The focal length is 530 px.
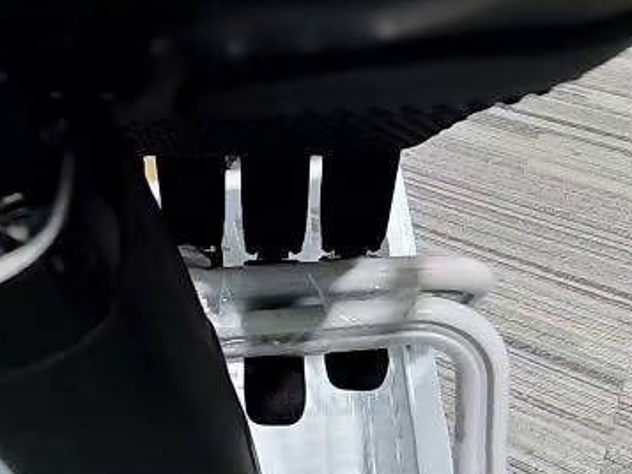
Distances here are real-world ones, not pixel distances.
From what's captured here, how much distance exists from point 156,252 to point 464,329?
0.222 ft

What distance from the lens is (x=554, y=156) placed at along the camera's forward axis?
992mm

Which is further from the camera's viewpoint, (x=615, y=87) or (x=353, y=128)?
(x=615, y=87)

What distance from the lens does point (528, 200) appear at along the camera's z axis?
926mm

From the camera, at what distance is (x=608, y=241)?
0.868 metres

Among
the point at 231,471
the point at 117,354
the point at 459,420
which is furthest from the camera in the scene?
the point at 459,420

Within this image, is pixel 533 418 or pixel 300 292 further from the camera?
pixel 533 418

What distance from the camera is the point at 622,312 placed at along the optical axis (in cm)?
78.3

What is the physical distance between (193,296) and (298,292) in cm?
3.2

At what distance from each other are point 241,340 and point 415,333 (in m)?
0.034

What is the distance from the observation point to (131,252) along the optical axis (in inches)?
2.28

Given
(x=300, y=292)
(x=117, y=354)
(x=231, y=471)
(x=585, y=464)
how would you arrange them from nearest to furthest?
(x=117, y=354) < (x=231, y=471) < (x=300, y=292) < (x=585, y=464)

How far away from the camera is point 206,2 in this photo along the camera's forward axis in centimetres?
5.6

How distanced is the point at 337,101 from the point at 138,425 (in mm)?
46

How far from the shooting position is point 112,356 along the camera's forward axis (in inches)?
2.22

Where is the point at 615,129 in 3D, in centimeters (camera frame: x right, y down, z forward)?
(49.2, -17.0, 102.9)

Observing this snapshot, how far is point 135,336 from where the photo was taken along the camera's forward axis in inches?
2.29

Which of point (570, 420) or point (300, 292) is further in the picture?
point (570, 420)

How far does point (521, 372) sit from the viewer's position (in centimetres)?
72.1

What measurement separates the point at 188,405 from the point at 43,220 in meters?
0.031

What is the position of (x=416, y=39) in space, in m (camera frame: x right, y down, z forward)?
(0.010, -0.020, 0.063)

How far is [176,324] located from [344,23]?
3.8 centimetres

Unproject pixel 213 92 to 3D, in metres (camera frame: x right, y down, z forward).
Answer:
(-0.012, -0.016, 0.062)
